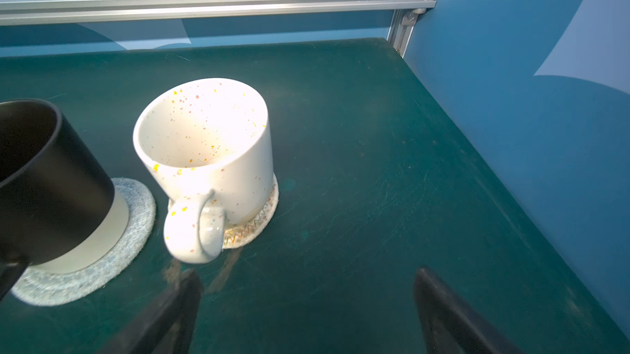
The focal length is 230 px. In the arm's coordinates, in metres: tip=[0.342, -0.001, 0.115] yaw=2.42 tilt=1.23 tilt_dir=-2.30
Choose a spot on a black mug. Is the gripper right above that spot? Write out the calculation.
Black mug: pixel (40, 186)
Spot straight below the gripper: (295, 327)
Gap right in the image ≈ -0.148 m
Gap up in the image ≈ 0.050 m
Image right, in the arm's axes = (cos(yaw), sin(yaw)) = (cos(2.42), sin(2.42)) = (-0.751, 0.661)
Image up, in the arm's axes = (-sin(yaw), cos(yaw)) = (-0.661, -0.751)
Move = gap right × image right + gap up × image up = -0.148 × (-0.751, 0.661) + 0.050 × (-0.661, -0.751) = (0.078, -0.135) m
Goal = tip + move = (0.342, -0.001) + (0.078, -0.135) = (0.420, -0.136) m
Distance to move = √(0.078² + (-0.135)²) = 0.156 m
Lined up (within 0.02 m)? 0.156 ≥ 0.02, so no
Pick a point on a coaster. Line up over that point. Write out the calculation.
Coaster: pixel (238, 235)
Spot straight below the gripper: (295, 327)
Gap right in the image ≈ -0.051 m
Gap up in the image ≈ 0.061 m
Image right, in the arm's axes = (cos(yaw), sin(yaw)) = (cos(2.42), sin(2.42)) = (-0.751, 0.661)
Image up, in the arm's axes = (-sin(yaw), cos(yaw)) = (-0.661, -0.751)
Move = gap right × image right + gap up × image up = -0.051 × (-0.751, 0.661) + 0.061 × (-0.661, -0.751) = (-0.002, -0.080) m
Goal = tip + move = (0.342, -0.001) + (-0.002, -0.080) = (0.340, -0.081) m
Distance to move = √((-0.002)² + (-0.080)²) = 0.080 m
Lined up before moving (within 0.02 m)? 0.080 ≥ 0.02, so no
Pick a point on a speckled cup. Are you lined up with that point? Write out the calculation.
Speckled cup: pixel (201, 130)
Spot straight below the gripper: (295, 327)
Gap right in the image ≈ -0.085 m
Gap up in the image ≈ 0.125 m
Image right, in the arm's axes = (cos(yaw), sin(yaw)) = (cos(2.42), sin(2.42)) = (-0.751, 0.661)
Image up, in the arm's axes = (-sin(yaw), cos(yaw)) = (-0.661, -0.751)
Move = gap right × image right + gap up × image up = -0.085 × (-0.751, 0.661) + 0.125 × (-0.661, -0.751) = (-0.019, -0.150) m
Goal = tip + move = (0.342, -0.001) + (-0.019, -0.150) = (0.323, -0.151) m
Distance to move = √((-0.019)² + (-0.150)²) = 0.151 m
Lined up (within 0.02 m)? 0.151 ≥ 0.02, so no
